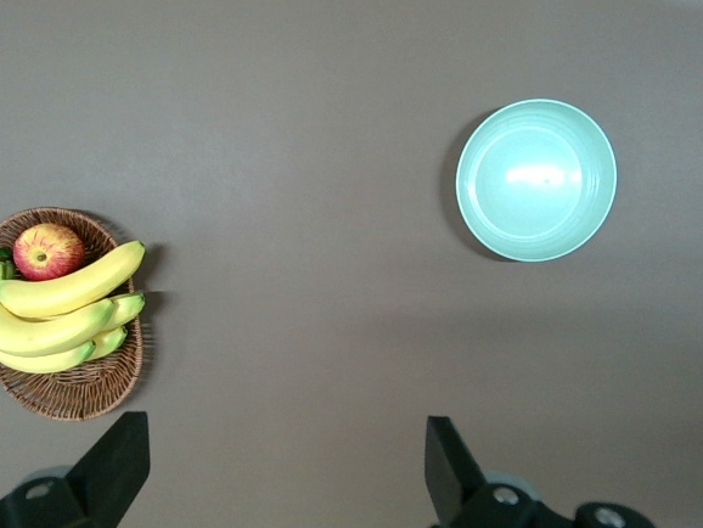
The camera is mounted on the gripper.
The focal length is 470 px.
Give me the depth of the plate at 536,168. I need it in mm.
595mm
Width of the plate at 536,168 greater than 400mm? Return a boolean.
False
